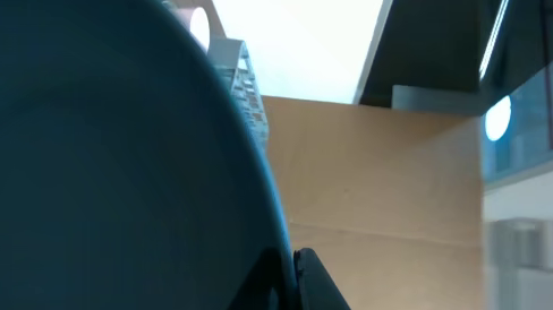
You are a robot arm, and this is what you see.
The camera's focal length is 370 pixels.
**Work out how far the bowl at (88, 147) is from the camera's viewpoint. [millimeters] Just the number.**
130

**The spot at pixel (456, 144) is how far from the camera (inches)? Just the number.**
47.9

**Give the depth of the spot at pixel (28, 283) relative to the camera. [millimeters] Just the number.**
142

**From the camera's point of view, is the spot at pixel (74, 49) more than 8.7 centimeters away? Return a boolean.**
True

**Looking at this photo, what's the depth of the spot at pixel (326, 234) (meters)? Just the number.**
1.155

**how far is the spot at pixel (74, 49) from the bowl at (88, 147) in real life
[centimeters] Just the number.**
3.4

